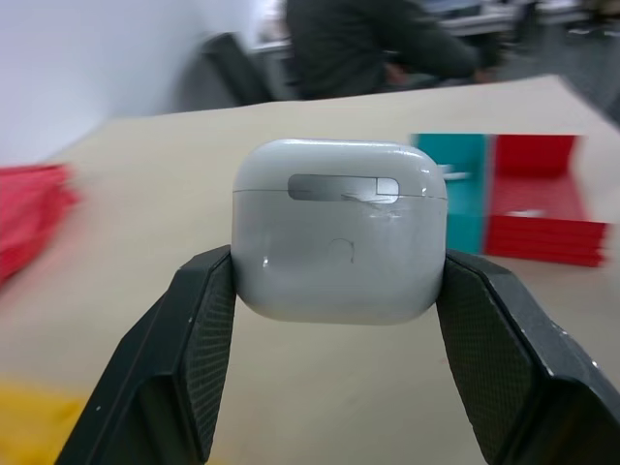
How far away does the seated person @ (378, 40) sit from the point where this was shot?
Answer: 91.7 cm.
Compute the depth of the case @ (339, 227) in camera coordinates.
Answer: 8.8 cm.
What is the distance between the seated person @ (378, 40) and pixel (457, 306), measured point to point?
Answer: 97.2 cm.
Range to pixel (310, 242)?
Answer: 8.9 cm.
